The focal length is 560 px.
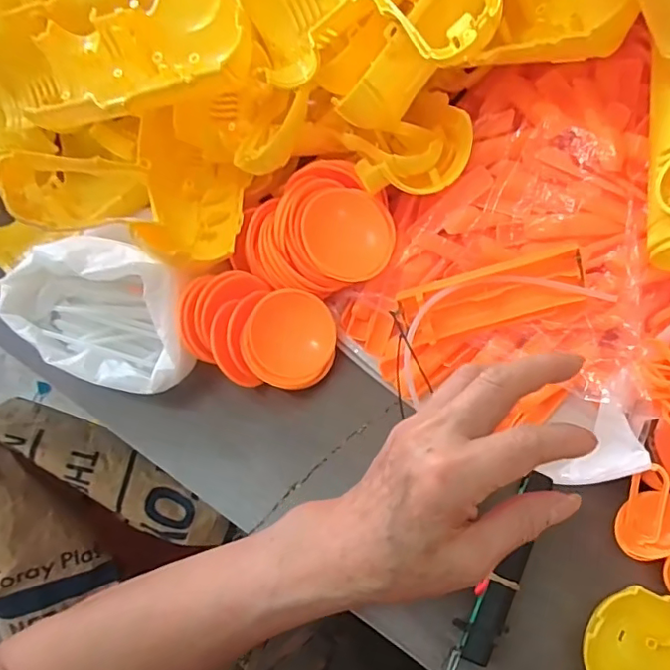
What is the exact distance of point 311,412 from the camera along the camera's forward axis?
376mm

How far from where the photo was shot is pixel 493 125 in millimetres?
355

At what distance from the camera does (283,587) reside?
23.4cm

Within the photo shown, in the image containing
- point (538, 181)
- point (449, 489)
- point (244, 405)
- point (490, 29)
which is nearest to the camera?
point (449, 489)

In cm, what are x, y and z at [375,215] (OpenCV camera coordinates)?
(2.7, -7.2, 35.9)

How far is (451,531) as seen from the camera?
0.207m

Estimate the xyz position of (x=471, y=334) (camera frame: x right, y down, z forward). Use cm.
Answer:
(9.0, 0.1, 35.6)

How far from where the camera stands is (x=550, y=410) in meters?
0.346

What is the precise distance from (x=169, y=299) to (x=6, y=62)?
0.657ft

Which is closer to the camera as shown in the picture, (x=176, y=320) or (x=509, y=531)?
(x=509, y=531)

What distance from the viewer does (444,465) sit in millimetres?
202

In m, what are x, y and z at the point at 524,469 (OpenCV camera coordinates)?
(0.075, 0.053, 0.208)

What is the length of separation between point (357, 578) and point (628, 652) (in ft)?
0.585

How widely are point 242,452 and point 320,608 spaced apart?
6.21 inches

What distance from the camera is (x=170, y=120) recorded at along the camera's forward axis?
385 mm

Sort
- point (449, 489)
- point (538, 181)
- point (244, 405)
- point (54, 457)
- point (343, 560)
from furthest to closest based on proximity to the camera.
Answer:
point (54, 457) > point (244, 405) > point (538, 181) > point (343, 560) > point (449, 489)

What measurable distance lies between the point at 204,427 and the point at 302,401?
68mm

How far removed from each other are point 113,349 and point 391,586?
0.842 feet

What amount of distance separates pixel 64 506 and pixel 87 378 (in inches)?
11.32

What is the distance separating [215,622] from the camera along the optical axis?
0.243 m

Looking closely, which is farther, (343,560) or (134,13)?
(134,13)

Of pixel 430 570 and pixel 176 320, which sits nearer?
pixel 430 570

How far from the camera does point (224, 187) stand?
15.63 inches
